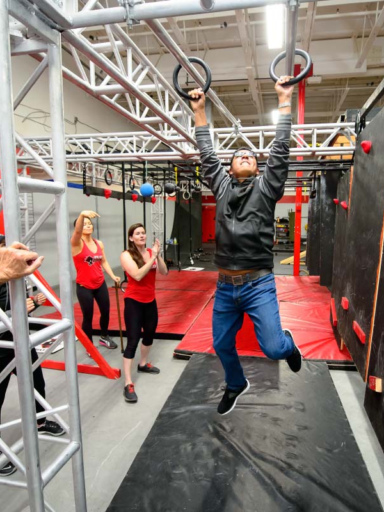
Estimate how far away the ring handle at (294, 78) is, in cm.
187.2
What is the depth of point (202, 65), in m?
2.06
